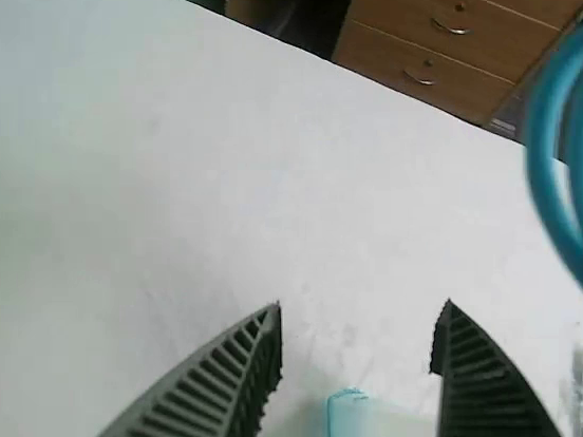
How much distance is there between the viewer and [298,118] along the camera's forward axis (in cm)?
47.7

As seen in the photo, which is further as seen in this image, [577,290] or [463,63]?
[463,63]

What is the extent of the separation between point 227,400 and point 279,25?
1.583 metres

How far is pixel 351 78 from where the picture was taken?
0.516 metres

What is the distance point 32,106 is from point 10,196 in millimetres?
92

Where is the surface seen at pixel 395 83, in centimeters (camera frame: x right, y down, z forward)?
(31.0, -40.1, 141.6)

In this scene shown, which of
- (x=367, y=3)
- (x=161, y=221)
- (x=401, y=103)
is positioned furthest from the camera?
(x=367, y=3)

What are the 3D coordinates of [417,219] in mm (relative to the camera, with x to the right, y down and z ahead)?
(119, 0, 445)

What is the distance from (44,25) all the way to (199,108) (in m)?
0.173

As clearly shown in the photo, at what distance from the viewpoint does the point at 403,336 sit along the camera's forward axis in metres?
0.388

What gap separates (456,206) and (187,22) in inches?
13.28

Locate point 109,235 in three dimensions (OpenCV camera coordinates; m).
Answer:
(-0.145, 0.014, 0.386)

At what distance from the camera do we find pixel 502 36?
119.7 centimetres

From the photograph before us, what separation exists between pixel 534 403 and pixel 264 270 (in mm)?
318

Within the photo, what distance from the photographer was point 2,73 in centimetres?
44.0

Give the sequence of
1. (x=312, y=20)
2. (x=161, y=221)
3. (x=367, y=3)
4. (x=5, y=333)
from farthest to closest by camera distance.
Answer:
(x=312, y=20) → (x=367, y=3) → (x=161, y=221) → (x=5, y=333)

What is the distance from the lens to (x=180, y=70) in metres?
0.479

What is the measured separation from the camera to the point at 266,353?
0.115 meters

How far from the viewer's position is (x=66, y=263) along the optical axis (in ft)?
1.216

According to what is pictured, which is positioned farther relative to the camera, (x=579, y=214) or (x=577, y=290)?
(x=577, y=290)

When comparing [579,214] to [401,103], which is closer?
[579,214]

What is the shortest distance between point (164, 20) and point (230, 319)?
0.327m

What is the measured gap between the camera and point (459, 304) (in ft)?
1.345
